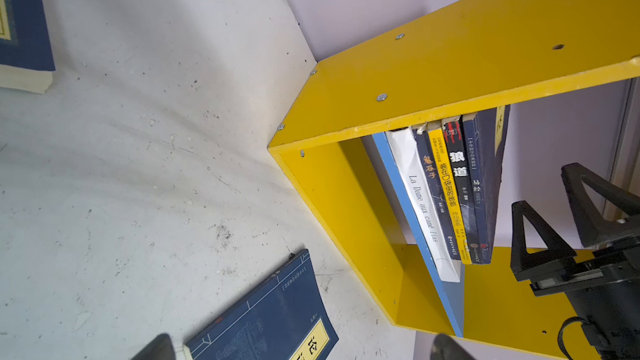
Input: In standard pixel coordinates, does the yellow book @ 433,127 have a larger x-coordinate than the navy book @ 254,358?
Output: yes
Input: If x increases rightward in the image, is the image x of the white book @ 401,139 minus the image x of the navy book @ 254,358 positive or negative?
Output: positive
